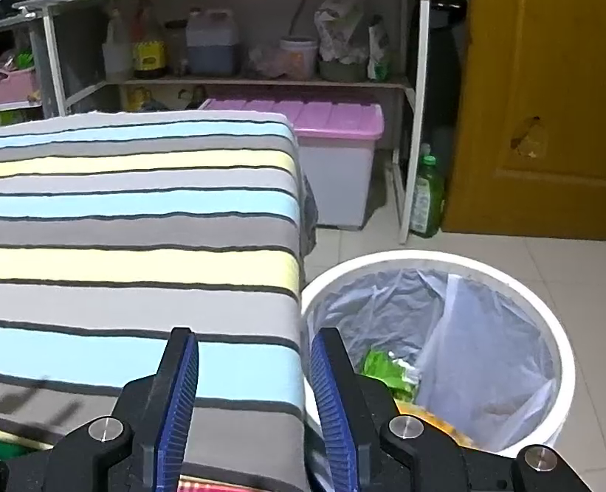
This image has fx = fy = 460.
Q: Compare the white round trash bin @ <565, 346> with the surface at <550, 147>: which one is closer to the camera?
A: The white round trash bin @ <565, 346>
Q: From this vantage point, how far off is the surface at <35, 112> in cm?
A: Roughly 117.7 cm
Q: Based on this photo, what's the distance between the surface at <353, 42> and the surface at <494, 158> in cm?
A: Roughly 52.8 cm
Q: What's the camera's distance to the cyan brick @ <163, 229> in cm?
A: Cyan brick not visible
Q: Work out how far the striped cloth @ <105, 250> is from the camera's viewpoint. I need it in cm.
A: Roughly 36.3 cm
